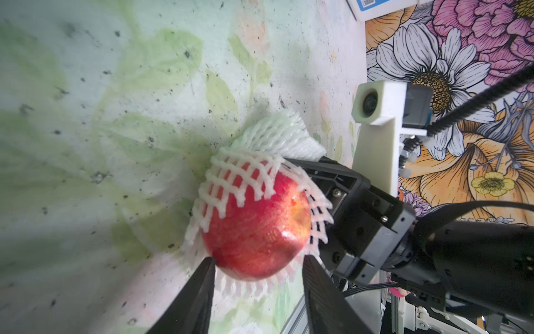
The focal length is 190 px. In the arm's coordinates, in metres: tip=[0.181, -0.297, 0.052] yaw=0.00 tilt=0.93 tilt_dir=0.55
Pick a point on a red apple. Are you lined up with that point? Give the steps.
Red apple: at (254, 226)
Going straight down, the gripper lands at: (261, 267)
Offset right in the image ~ -0.004 m
Offset up in the image ~ 0.021 m
Image right, in the arm's axes = (cos(yaw), sin(yaw)) = (cos(0.00), sin(0.00)) = (1.000, 0.000)
Image up, in the arm's axes = (-sin(yaw), cos(yaw)) = (0.000, 1.000)
Move = offset right * image right + offset up * image up = -0.004 * (1.000, 0.000) + 0.021 * (0.000, 1.000) = (-0.004, 0.021) m
Goal = tip + move = (0.181, -0.297) + (-0.004, 0.021) = (0.177, -0.276) m
Distance to move = sqrt((-0.004)**2 + 0.021**2) = 0.021 m
Lined up (within 0.02 m)? 0.021 >= 0.02, so no
